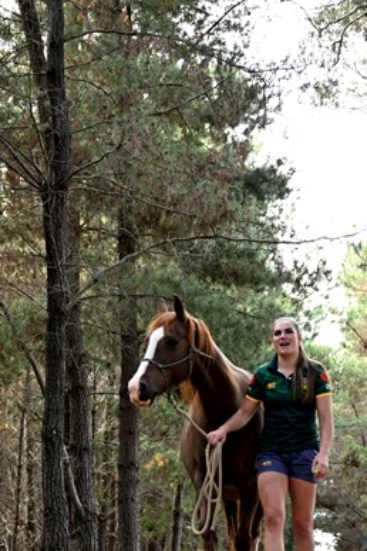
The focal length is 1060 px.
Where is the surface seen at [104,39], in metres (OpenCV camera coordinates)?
(-1.22, -3.60, 16.75)

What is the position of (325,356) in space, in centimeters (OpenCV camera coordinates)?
(371, 213, 2789)

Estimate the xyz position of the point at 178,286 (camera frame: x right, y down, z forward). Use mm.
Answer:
(-82, 190, 17340)

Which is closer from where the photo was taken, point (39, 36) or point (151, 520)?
point (39, 36)

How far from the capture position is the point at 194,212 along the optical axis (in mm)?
15872

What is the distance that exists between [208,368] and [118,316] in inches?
337

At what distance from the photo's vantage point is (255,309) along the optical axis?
755 inches

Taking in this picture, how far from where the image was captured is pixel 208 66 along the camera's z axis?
17605mm

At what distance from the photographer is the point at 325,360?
1095 inches

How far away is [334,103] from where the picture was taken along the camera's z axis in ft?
57.6

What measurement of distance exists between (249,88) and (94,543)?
24.8 feet

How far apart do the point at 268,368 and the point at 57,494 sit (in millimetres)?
6571

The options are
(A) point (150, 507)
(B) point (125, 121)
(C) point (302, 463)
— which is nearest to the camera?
(C) point (302, 463)

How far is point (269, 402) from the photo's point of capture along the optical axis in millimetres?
8498

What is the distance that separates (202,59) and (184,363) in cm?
912

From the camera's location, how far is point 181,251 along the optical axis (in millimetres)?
16691

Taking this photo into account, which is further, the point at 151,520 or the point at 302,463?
the point at 151,520

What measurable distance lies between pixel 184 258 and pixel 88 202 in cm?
202

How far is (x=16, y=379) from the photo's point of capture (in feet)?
64.2

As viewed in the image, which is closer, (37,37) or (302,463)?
(302,463)

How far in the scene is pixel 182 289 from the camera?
57.4 ft

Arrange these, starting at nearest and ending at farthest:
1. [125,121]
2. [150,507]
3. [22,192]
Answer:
[125,121] < [22,192] < [150,507]

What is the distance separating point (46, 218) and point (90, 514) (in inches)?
191
